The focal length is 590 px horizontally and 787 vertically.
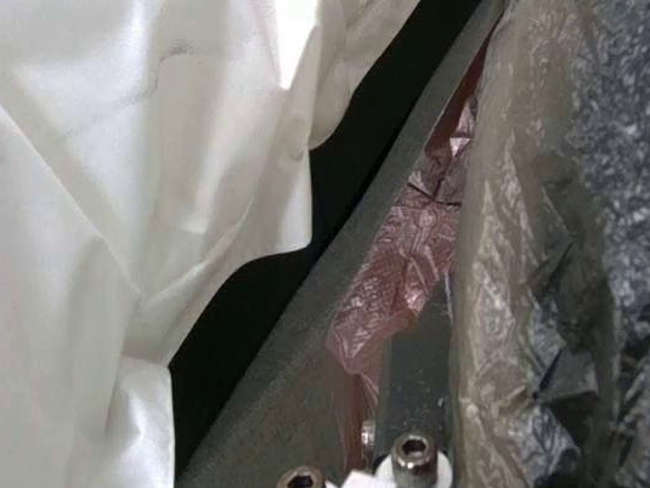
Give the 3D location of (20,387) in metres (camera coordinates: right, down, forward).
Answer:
(-0.118, 0.043, 0.253)

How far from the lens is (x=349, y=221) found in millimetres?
600

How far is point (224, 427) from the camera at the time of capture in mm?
514

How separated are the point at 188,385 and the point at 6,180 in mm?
226

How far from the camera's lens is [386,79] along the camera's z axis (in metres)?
0.60

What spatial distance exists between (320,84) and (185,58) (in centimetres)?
14.9

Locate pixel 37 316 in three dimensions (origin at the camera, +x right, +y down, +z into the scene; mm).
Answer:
(-115, 22, 260)

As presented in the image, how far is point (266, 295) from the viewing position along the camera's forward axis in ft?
1.69

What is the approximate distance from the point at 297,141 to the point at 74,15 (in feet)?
0.43

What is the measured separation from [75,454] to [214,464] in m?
0.23

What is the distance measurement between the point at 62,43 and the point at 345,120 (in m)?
0.30

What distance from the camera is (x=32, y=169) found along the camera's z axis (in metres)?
0.27

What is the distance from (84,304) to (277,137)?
0.13 metres

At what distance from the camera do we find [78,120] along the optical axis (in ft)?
0.94

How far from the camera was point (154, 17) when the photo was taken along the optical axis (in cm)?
29.9

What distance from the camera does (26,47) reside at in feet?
0.91

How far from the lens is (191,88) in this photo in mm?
318

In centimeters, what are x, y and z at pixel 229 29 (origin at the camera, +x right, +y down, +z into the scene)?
(-4.9, -8.4, 32.6)
